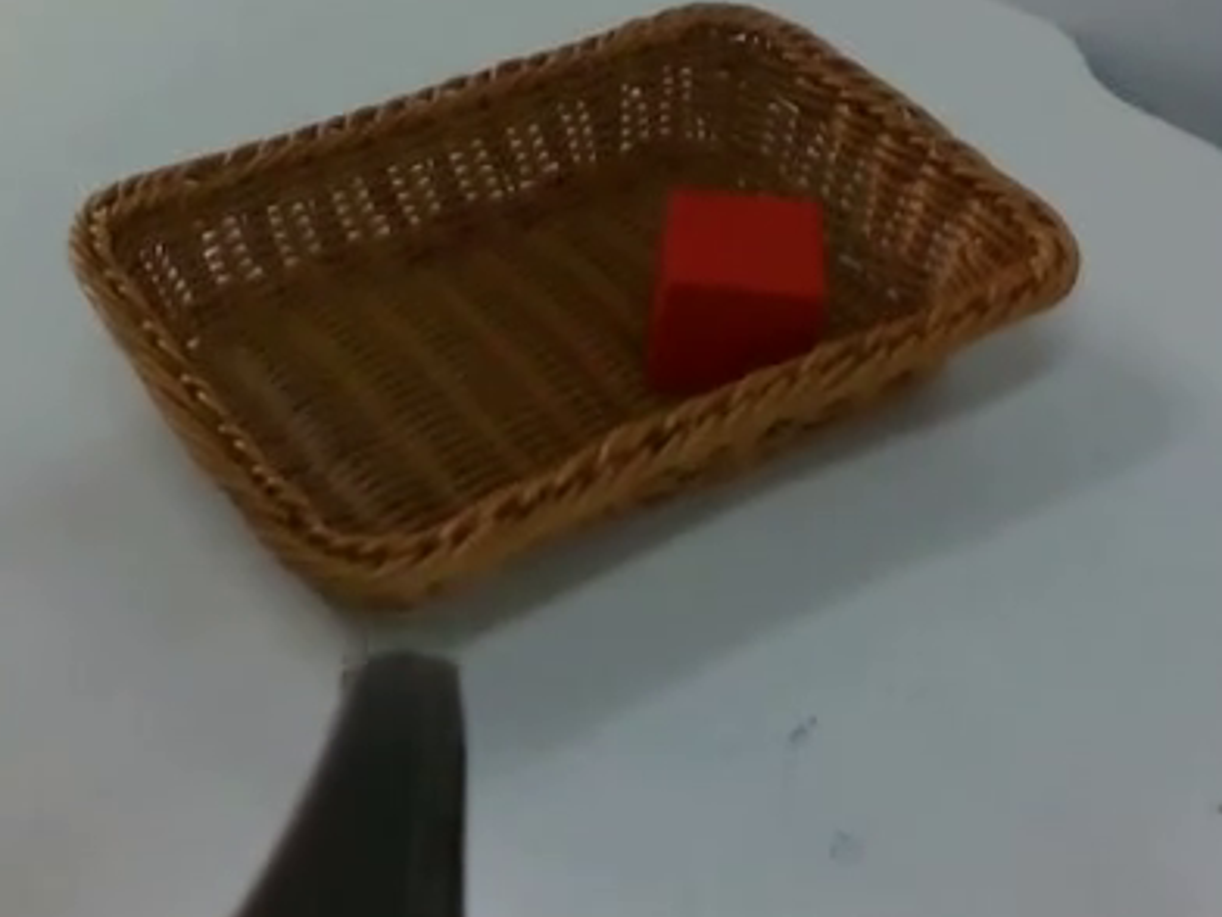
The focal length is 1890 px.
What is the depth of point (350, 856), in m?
0.089
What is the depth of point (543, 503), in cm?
52.7
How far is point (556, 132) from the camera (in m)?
0.696
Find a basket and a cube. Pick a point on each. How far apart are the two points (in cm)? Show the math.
Basket: at (378, 310), depth: about 65.8 cm
Cube: at (737, 300), depth: about 59.0 cm
Gap in the image plane: about 11.1 cm
Depth gap = 65.8 - 59.0 = 6.8 cm
Total distance = sqrt(gap in the image plane^2 + depth gap^2) = sqrt(11.1^2 + 6.8^2) = 13.0 cm
